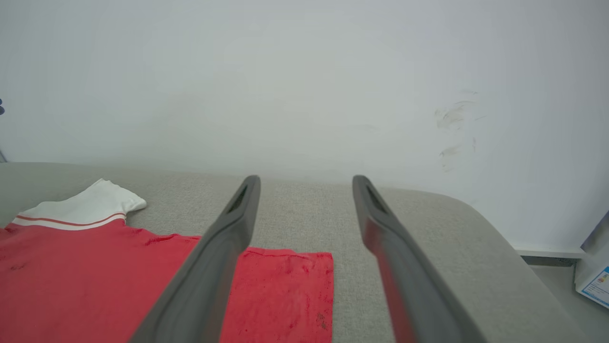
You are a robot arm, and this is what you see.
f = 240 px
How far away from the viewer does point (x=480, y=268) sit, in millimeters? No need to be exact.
Approx. 288 millimetres.

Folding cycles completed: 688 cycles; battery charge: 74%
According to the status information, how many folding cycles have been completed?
688 cycles

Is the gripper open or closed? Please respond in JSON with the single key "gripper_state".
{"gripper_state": "open"}

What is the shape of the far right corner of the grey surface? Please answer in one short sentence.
The far right corner of the grey surface is rounded.

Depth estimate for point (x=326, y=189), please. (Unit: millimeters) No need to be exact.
Approx. 435 millimetres.

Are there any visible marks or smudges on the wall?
Yes, there are.

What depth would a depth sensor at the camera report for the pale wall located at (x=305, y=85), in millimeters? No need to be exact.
Approx. 533 millimetres.

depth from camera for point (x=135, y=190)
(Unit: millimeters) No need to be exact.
Approx. 394 millimetres.

